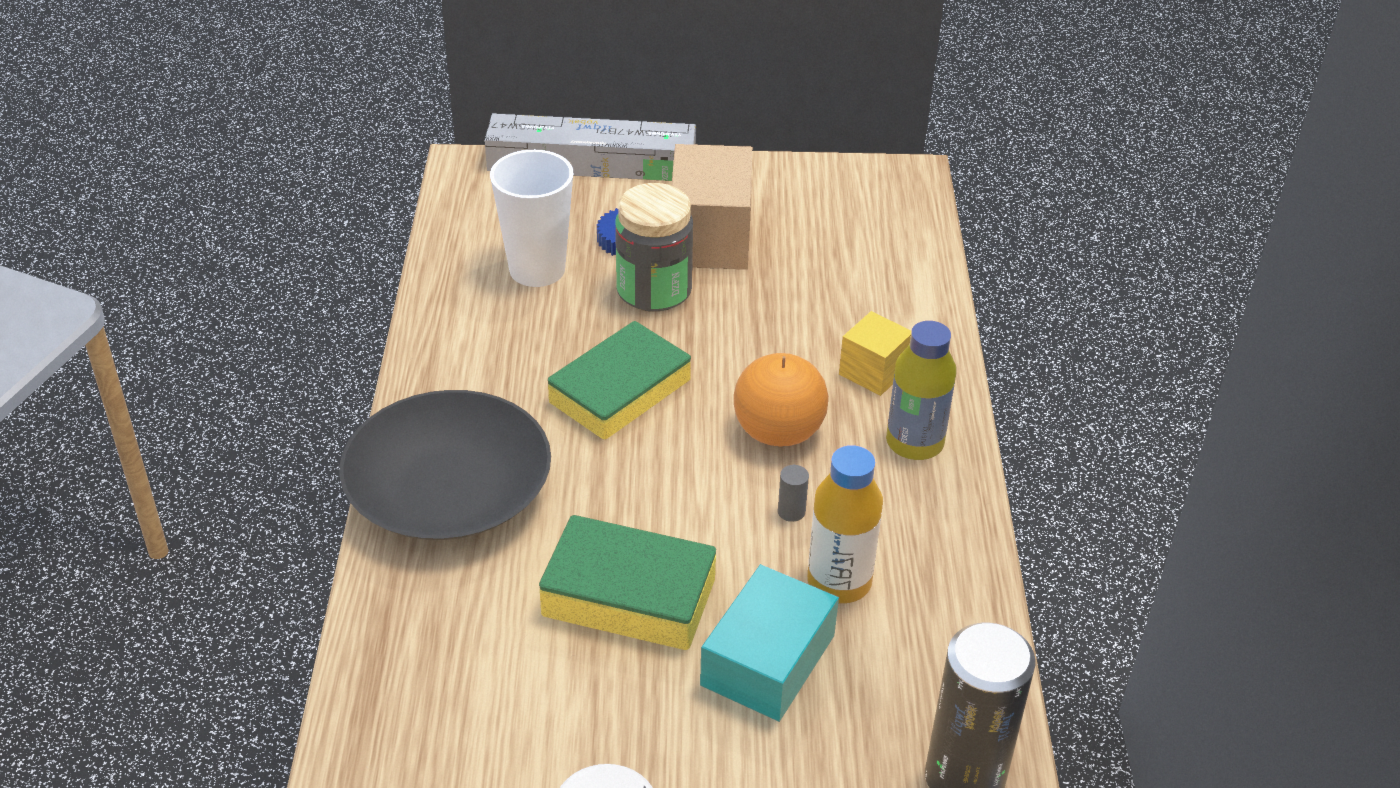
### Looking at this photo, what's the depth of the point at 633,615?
1.17 m

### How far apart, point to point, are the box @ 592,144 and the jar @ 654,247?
0.22 m

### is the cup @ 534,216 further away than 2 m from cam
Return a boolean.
false

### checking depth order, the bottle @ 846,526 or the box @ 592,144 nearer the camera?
the bottle

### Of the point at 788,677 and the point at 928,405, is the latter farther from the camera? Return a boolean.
true

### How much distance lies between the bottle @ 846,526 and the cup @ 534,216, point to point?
0.43 m

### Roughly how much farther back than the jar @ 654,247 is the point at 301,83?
1.97 m

